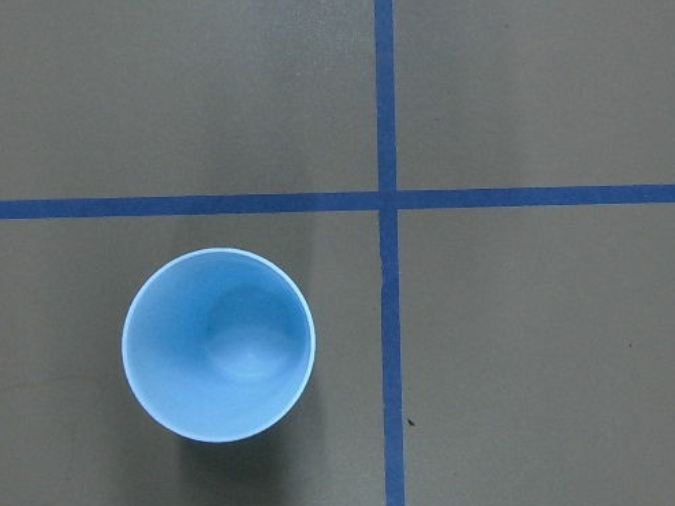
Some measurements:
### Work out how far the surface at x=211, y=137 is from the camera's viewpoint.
340 mm.

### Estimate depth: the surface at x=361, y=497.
335 mm.

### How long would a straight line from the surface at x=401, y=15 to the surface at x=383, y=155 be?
77 mm.

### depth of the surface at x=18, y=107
341 mm.

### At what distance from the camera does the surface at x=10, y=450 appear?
337 mm.

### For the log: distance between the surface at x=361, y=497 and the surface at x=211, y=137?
207 mm.

